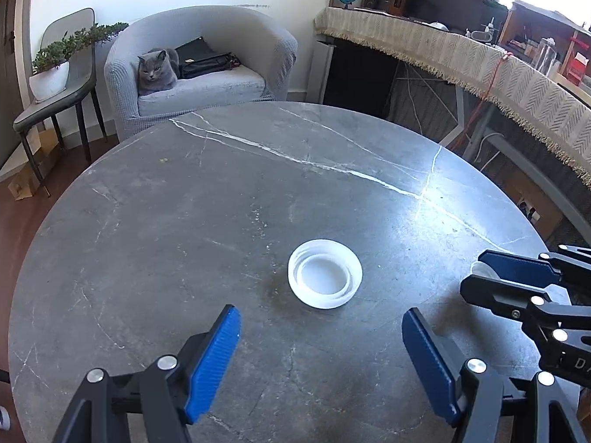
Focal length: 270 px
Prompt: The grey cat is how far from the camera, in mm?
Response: 630 mm

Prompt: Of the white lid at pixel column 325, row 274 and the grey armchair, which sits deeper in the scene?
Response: the grey armchair

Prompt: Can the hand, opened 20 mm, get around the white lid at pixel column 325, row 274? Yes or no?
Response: no

